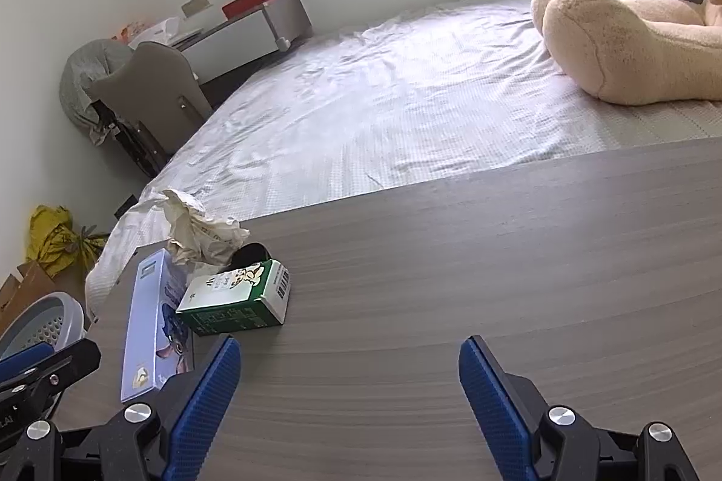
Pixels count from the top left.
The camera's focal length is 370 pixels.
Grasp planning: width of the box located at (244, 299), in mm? 43 millimeters
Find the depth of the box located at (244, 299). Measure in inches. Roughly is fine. 9 inches
